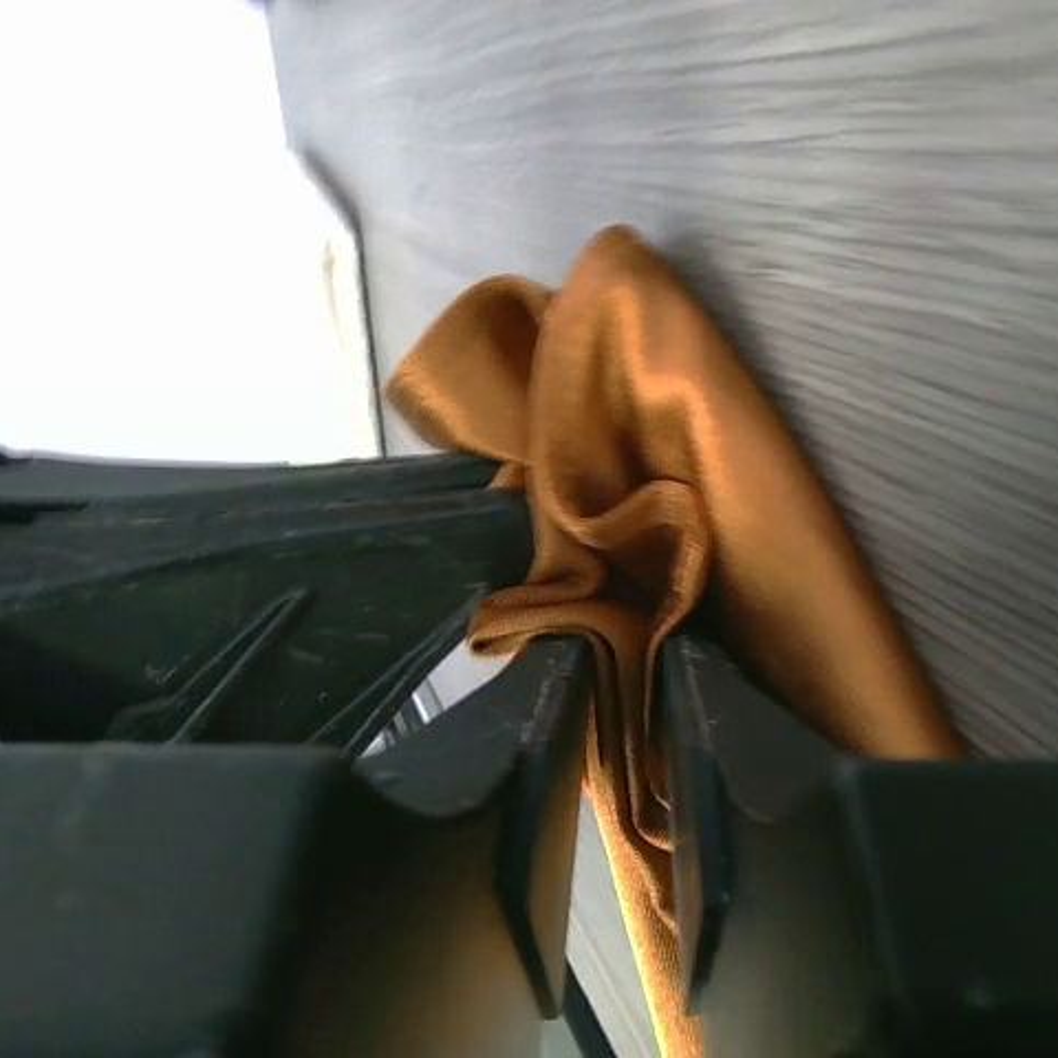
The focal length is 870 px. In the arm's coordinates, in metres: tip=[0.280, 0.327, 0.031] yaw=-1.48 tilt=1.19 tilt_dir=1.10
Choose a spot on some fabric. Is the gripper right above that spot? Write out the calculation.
Fabric: at (668, 483)
Spot straight below the gripper: (619, 632)
Offset right in the picture ≈ 0.017 m
Offset up in the picture ≈ 0.032 m
Picture right, in the arm's axes = (cos(yaw), sin(yaw)) = (cos(-1.48), sin(-1.48)) = (0.091, -0.996)
Picture up, in the arm's axes = (-sin(yaw), cos(yaw)) = (0.996, 0.091)
Move = offset right × picture right + offset up × picture up = 0.017 × (0.091, -0.996) + 0.032 × (0.996, 0.091) = (0.033, -0.014) m
New position = tip + move = (0.280, 0.327) + (0.033, -0.014) = (0.313, 0.313) m
Length of the move = √(0.033² + (-0.014)²) = 0.036 m
Lined up (within 0.02 m)? 0.036 ≥ 0.02, so no
